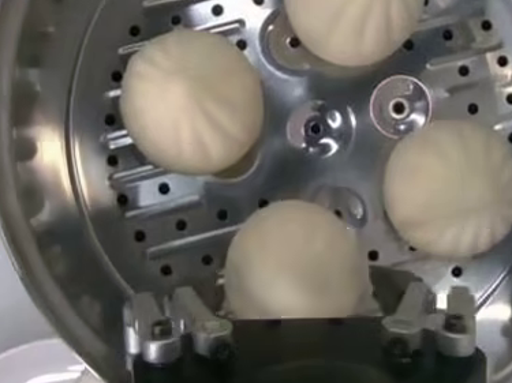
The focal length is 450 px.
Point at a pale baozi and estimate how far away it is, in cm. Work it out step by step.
Pixel: (191, 93)
Opposite edges: (191, 30), (191, 173)
Apparent size = 173 - 30 = 143 px
True size ≈ 7.2 cm
Distance = focal length · true size / apparent size = 450 · 7.2 / 143 = 22.7 cm
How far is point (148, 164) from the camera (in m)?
0.257
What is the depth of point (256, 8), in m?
0.258
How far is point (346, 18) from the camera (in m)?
0.223
